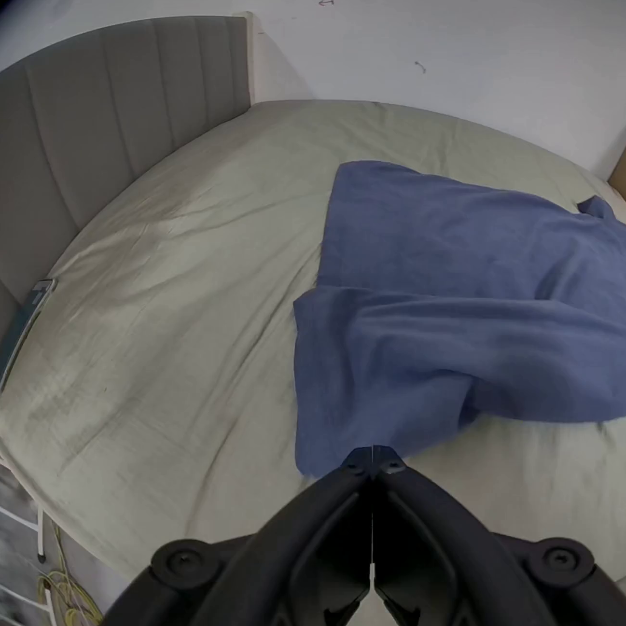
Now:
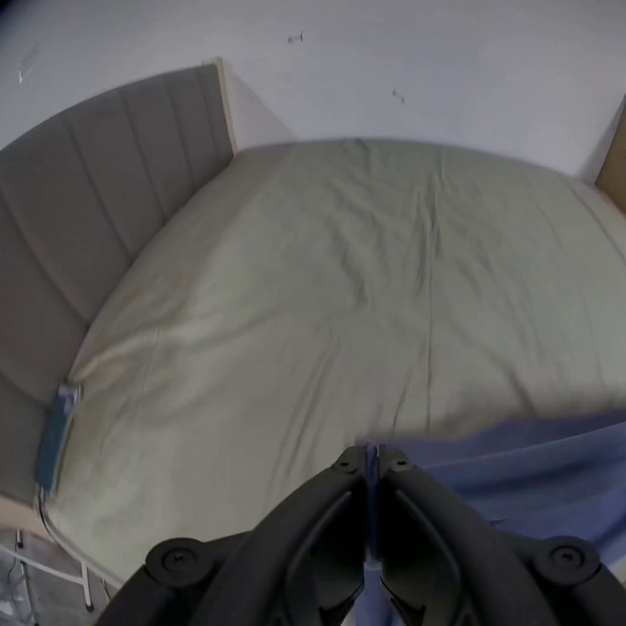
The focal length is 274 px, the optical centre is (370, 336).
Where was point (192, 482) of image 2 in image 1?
[136, 362]
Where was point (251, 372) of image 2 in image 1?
[230, 256]
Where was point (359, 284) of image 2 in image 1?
[361, 196]
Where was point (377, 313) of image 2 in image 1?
[376, 219]
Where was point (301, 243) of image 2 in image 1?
[306, 163]
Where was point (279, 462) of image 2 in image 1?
[239, 341]
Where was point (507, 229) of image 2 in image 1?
[516, 185]
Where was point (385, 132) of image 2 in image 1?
[404, 100]
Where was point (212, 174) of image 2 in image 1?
[226, 118]
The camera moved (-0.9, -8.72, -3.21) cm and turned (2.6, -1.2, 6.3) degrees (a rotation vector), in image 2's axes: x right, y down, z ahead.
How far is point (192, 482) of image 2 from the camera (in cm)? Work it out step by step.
Match in image 1: (136, 362)
Lens distortion: too large to triangulate
Estimated depth ~ 19.5 cm
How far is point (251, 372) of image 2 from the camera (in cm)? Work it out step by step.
Match in image 1: (230, 256)
Lens distortion: too large to triangulate
Estimated depth ~ 26.6 cm
